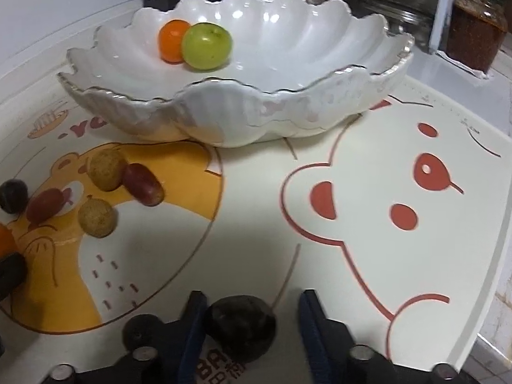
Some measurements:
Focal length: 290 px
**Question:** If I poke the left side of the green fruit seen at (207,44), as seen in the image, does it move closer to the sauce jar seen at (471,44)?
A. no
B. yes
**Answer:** B.

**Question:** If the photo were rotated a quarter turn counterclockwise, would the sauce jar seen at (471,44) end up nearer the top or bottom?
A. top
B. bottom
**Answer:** A.

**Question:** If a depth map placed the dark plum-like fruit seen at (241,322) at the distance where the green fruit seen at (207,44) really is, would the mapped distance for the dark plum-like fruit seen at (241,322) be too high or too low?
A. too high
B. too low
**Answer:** A.

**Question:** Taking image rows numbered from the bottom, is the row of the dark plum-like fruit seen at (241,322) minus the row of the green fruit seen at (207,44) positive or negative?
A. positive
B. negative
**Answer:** B.

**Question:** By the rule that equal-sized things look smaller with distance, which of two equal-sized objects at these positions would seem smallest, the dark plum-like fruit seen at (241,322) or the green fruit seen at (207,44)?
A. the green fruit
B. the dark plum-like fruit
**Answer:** A.

